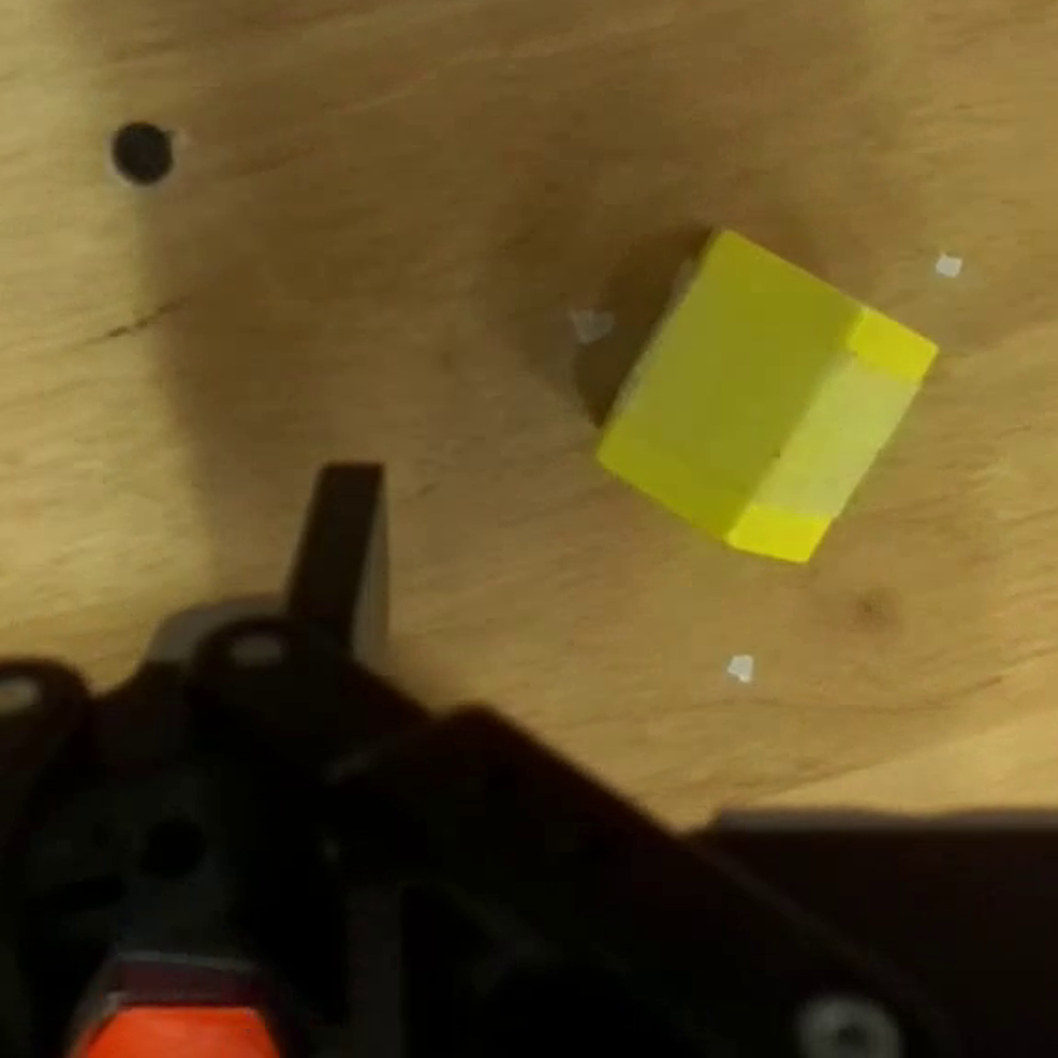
Q: How far should the jaws open to grab the yellow block? Report lengths in cm.
A: around 3.8 centimeters
